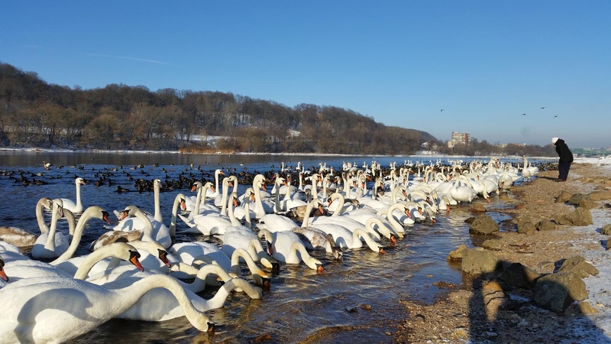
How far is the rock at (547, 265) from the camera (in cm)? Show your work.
Edges: (537, 266), (555, 266)
True size ≈ 33.4 cm
Size in pixels = 555 − 537 = 18 px
Focal length ≈ 450 px
Distance = focal length × true size ÷ size in pixels = 450 × 33.4 ÷ 18 = 835.0 cm
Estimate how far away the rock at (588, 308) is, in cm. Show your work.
Edges: (579, 301), (593, 314)
True size ≈ 24.6 cm
Size in pixels = √((593 − 579)² + (314 − 301)²) = 19 px
Distance = focal length × true size ÷ size in pixels = 450 × 24.6 ÷ 19 = 582.6 cm
